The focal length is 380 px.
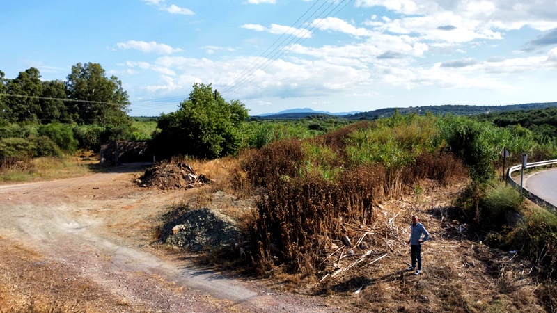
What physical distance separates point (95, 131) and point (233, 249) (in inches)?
1148

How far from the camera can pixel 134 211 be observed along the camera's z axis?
13.2 metres

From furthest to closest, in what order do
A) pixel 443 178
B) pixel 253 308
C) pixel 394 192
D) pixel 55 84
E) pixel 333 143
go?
pixel 55 84 → pixel 333 143 → pixel 443 178 → pixel 394 192 → pixel 253 308

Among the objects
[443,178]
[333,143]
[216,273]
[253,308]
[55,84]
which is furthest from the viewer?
[55,84]

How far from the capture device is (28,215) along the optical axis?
12.9 meters

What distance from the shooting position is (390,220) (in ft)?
29.7

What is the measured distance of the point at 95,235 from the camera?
10.8 metres

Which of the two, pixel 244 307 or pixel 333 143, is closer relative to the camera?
pixel 244 307

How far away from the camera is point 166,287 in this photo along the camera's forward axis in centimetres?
718

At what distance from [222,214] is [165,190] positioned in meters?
7.14

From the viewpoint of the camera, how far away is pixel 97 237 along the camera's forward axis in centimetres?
1056

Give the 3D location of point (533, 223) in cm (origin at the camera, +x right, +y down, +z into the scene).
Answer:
(527, 139, 778)

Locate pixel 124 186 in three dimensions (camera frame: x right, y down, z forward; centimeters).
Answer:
(-740, 142, 1805)

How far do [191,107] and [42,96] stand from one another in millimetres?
33949

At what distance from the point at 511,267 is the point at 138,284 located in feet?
23.3

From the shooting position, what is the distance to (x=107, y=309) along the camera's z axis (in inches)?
244

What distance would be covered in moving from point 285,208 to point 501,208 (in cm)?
532

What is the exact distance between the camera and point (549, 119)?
47594 mm

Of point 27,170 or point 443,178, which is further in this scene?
point 27,170

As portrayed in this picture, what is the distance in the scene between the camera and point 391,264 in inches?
295

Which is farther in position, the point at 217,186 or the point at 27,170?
the point at 27,170

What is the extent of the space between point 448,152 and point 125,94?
49340 millimetres

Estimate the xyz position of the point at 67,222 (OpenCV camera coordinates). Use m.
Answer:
(-6.76, 2.13, 12.08)
